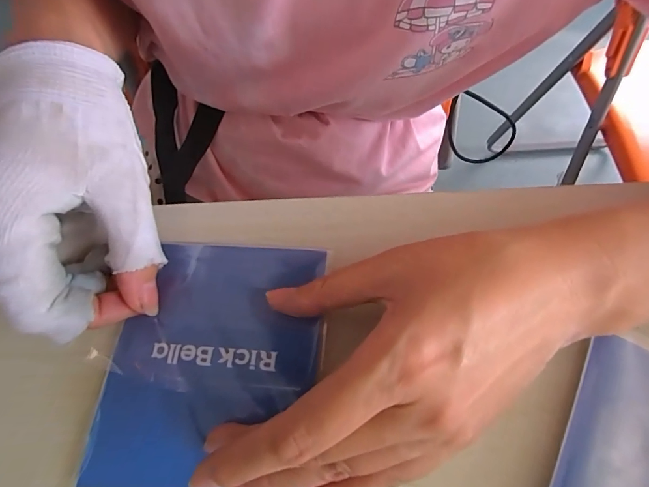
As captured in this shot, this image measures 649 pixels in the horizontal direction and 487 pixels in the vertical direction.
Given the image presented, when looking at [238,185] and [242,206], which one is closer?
[242,206]

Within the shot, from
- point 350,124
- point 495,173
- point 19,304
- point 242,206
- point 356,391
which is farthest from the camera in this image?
point 495,173

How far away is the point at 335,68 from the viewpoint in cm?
23.9

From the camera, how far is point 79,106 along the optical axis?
154mm

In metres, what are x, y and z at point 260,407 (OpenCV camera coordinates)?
(-0.027, 0.069, 0.155)

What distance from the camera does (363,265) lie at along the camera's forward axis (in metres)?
0.151

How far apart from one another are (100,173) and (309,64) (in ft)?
0.500

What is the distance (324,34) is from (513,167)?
3.372 ft

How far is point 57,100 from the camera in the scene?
0.150 meters

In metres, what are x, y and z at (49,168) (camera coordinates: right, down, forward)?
(-0.103, -0.028, 0.139)

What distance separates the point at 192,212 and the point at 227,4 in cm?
11.6

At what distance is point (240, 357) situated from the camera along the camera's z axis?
0.541 feet

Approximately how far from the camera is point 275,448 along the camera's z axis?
0.110 m

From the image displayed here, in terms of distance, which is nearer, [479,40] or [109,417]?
[109,417]

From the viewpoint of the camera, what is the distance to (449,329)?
0.115m

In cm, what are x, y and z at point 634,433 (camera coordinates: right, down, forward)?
(12.4, 7.6, 14.1)

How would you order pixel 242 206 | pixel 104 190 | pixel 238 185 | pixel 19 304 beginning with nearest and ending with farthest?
pixel 19 304 → pixel 104 190 → pixel 242 206 → pixel 238 185

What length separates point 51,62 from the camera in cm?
15.7

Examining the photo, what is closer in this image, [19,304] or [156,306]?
[19,304]

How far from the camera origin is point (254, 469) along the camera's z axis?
0.367 feet

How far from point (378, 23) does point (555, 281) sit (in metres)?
0.166

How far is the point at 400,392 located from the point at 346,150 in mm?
266
